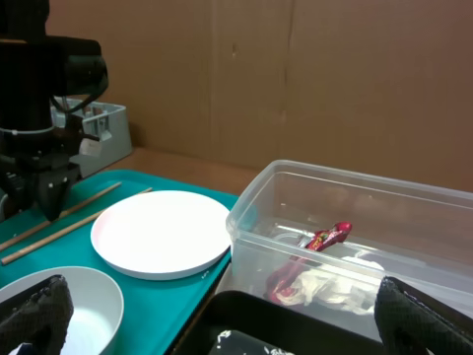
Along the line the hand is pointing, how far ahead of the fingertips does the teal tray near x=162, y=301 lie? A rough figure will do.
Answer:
17cm along the approach axis.
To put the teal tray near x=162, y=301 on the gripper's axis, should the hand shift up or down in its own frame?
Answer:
Shift down.
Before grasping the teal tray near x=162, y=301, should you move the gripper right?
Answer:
no
